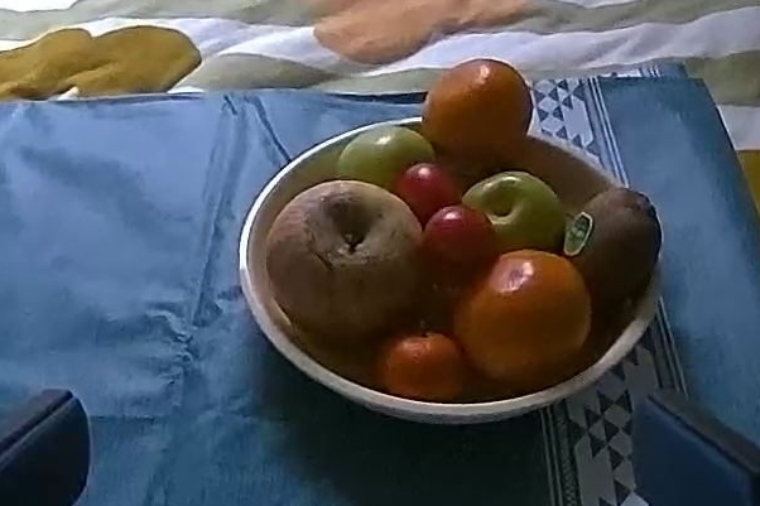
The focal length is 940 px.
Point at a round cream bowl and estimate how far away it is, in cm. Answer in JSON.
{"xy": [633, 333], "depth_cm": 39.9}
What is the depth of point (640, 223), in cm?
41.4
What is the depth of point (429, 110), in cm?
49.0
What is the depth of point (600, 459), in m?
0.390
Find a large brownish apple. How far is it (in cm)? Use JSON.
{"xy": [349, 258], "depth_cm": 40.2}
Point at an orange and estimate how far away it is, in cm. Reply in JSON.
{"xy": [522, 321], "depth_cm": 39.2}
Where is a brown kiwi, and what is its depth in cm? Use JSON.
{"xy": [623, 232], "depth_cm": 41.3}
